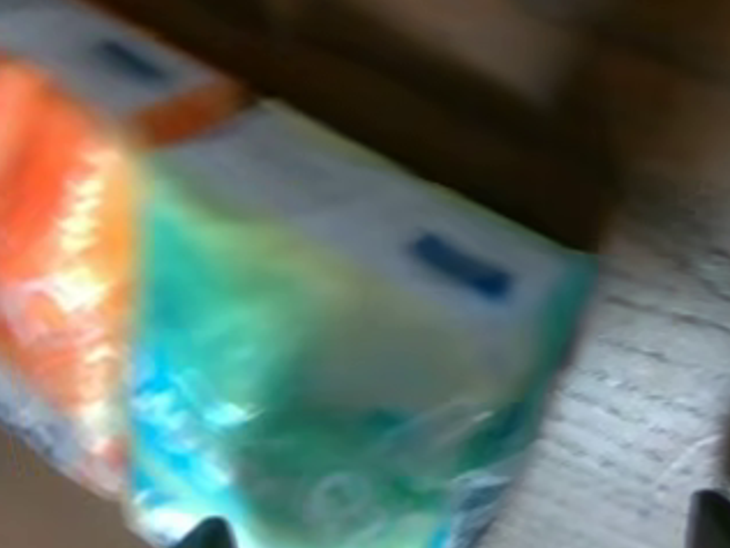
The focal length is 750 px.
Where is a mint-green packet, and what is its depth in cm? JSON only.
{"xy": [361, 313], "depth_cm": 8.2}
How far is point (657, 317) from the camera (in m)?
0.10
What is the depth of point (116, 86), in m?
0.09
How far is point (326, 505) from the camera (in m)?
0.10
